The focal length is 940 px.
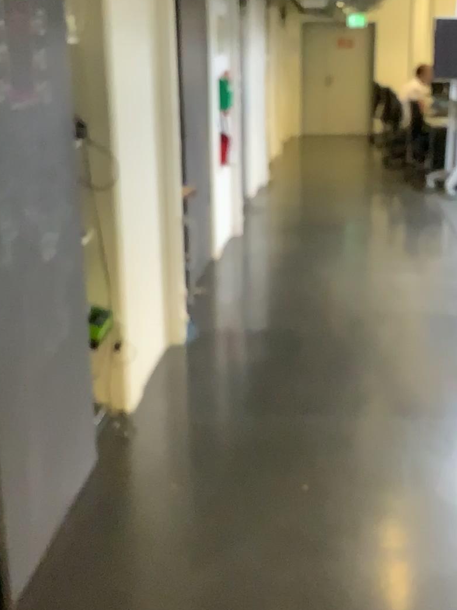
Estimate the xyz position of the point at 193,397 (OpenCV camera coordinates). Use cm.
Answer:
(-17, 44, 448)

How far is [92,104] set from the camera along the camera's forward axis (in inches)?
155

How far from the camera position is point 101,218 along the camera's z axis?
4.10m

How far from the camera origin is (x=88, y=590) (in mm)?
2891

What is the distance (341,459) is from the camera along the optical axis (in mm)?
3779

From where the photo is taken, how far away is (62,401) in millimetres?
3293

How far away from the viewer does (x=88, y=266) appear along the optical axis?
160 inches

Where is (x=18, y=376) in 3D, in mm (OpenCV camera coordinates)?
(-638, 216, 2893)

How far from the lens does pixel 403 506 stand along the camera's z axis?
336 centimetres

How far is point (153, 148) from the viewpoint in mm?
4488

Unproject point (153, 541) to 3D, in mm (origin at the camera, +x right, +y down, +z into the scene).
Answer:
(-249, 795, 3167)

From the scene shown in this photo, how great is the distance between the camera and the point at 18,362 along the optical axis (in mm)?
2901
